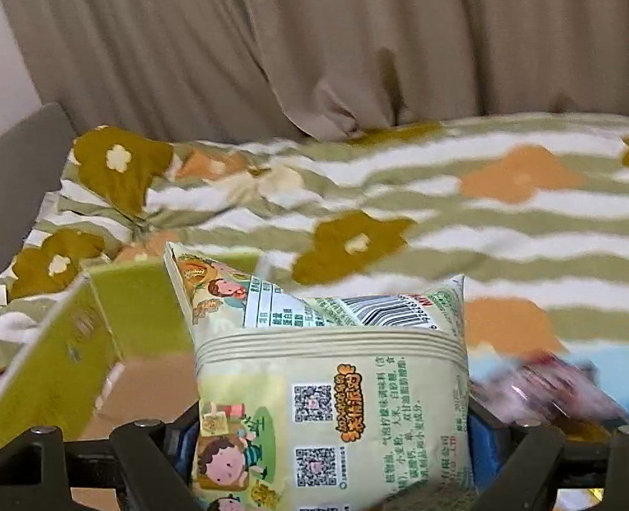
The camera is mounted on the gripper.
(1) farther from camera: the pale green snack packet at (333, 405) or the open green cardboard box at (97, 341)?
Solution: open green cardboard box
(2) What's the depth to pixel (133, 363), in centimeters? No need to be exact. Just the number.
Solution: 54
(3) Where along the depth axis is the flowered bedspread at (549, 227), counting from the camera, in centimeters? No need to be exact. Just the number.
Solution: 83
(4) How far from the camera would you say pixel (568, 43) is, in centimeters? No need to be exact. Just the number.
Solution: 113
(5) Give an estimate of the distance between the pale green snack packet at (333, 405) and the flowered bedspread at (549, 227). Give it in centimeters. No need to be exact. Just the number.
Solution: 85
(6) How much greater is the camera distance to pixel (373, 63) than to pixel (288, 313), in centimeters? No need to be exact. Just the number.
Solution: 117
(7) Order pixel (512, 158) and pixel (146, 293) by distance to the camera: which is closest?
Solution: pixel (146, 293)
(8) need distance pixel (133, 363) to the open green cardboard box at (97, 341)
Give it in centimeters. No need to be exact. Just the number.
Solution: 6
